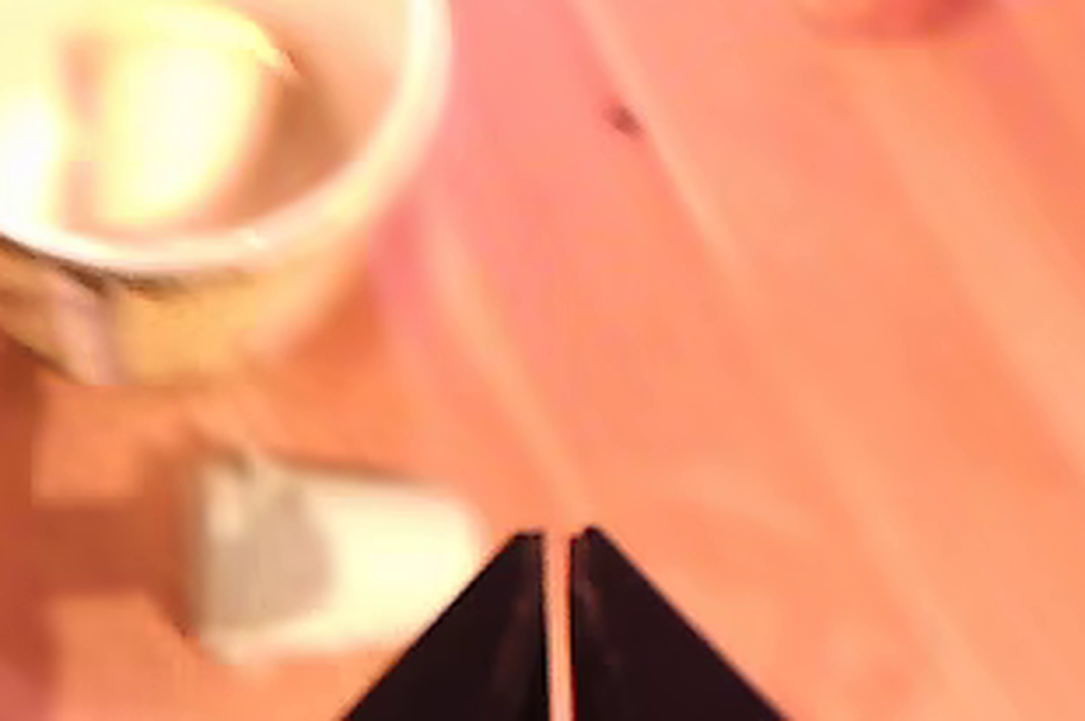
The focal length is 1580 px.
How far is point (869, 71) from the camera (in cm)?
34.1
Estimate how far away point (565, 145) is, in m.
0.321
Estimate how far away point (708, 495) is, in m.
0.296
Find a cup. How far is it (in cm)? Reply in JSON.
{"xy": [134, 78], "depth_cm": 27.2}
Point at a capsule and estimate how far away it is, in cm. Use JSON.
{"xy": [316, 554], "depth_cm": 25.1}
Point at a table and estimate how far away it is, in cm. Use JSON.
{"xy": [1041, 187], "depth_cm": 33.6}
